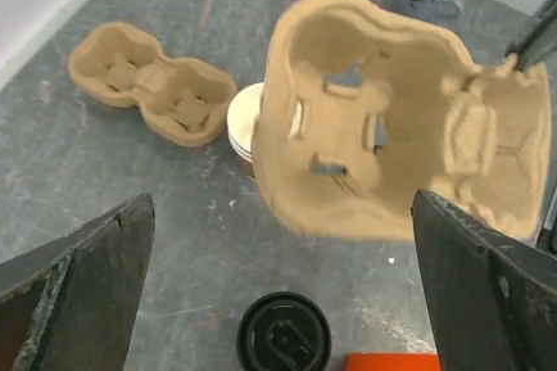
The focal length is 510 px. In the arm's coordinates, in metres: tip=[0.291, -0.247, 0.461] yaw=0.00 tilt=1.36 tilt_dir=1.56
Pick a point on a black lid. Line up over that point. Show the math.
Black lid: at (284, 334)
Where the gripper would land: (272, 335)
Offset right in the picture ~ 0.011 m
Offset up in the picture ~ 0.001 m
Picture right, in the arm's axes = (cos(yaw), sin(yaw)) = (cos(0.00), sin(0.00)) = (1.000, 0.000)
Picture up, in the arm's axes = (-sin(yaw), cos(yaw)) = (0.000, 1.000)
Move = offset right * picture right + offset up * picture up = 0.011 * (1.000, 0.000) + 0.001 * (0.000, 1.000) = (0.011, 0.001) m
Goal = tip + move = (0.291, -0.247) + (0.011, 0.001) = (0.302, -0.246) m
Length of the move = sqrt(0.011**2 + 0.001**2) = 0.011 m
Lined up already (within 0.02 m)? 0.011 < 0.02, so yes
